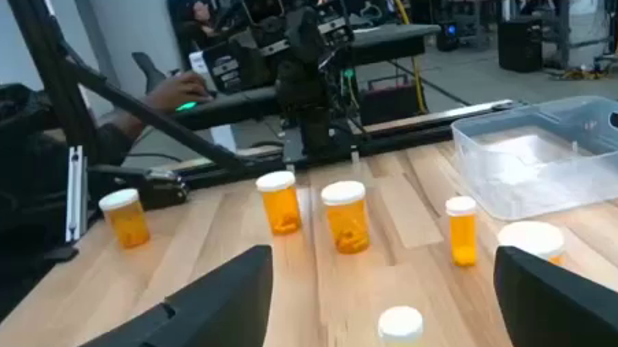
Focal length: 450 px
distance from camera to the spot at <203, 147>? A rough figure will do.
77 centimeters.

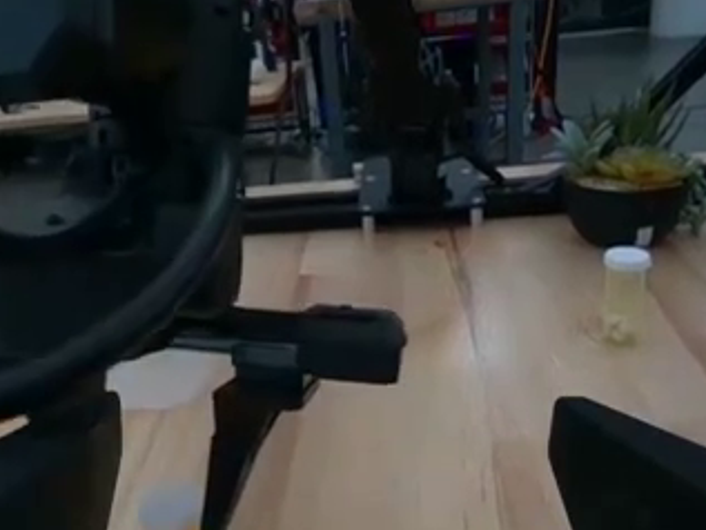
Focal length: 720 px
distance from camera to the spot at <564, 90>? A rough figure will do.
435 centimeters.

